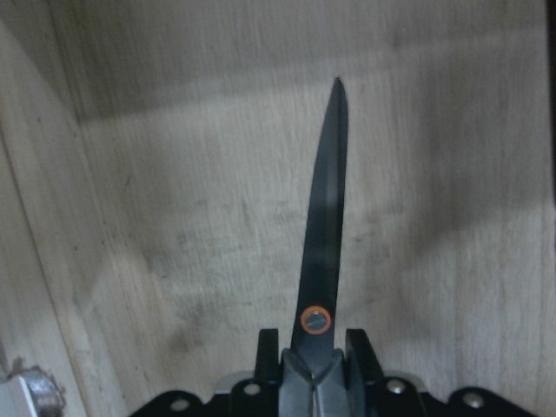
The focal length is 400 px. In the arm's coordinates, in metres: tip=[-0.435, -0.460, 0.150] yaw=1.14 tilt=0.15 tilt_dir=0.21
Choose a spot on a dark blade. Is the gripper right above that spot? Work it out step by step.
Dark blade: at (323, 234)
Going straight down, the gripper lands at: (311, 354)
Gap right in the image ≈ 0.003 m
Gap up in the image ≈ 0.052 m
Image right, in the arm's axes = (cos(yaw), sin(yaw)) = (cos(1.14), sin(1.14)) = (0.418, 0.909)
Image up, in the arm's axes = (-sin(yaw), cos(yaw)) = (-0.909, 0.418)
Move = gap right * image right + gap up * image up = 0.003 * (0.418, 0.909) + 0.052 * (-0.909, 0.418) = (-0.046, 0.024) m
Goal = tip + move = (-0.435, -0.460) + (-0.046, 0.024) = (-0.481, -0.436) m
Distance to move = sqrt((-0.046)^2 + 0.024^2) = 0.052 m
Lined up (within 0.02 m)? 0.052 >= 0.02, so no
